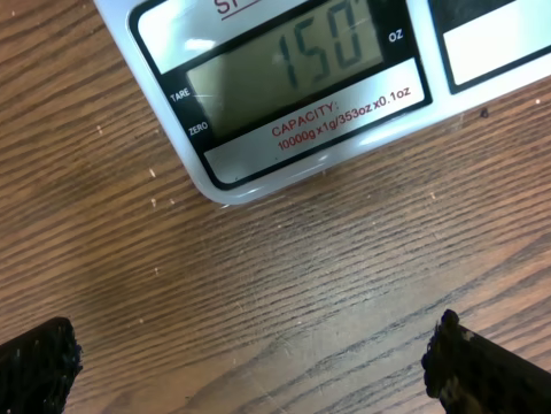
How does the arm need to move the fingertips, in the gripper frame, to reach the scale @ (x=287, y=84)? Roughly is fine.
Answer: 1 cm to the right, 6 cm up, 4 cm forward
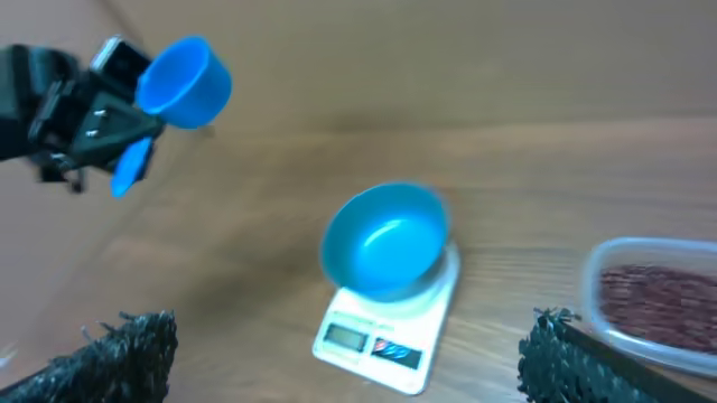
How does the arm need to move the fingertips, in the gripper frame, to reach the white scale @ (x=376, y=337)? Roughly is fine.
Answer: 3 cm to the right, 28 cm down, 27 cm forward
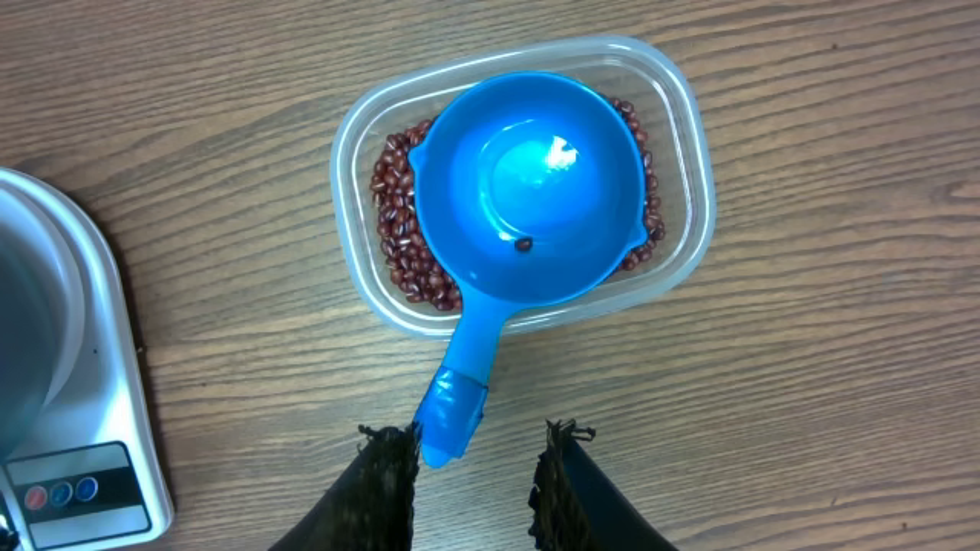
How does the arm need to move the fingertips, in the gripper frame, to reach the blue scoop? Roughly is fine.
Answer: 2 cm to the right, 3 cm up, 15 cm forward
